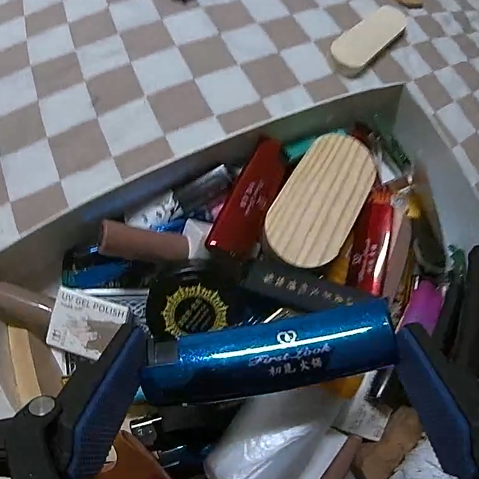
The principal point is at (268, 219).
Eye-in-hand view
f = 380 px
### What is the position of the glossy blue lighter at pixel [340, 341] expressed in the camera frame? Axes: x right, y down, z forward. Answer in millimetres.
[23, 35, 113]

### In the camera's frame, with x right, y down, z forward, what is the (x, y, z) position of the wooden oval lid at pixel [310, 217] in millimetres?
[23, -6, 201]

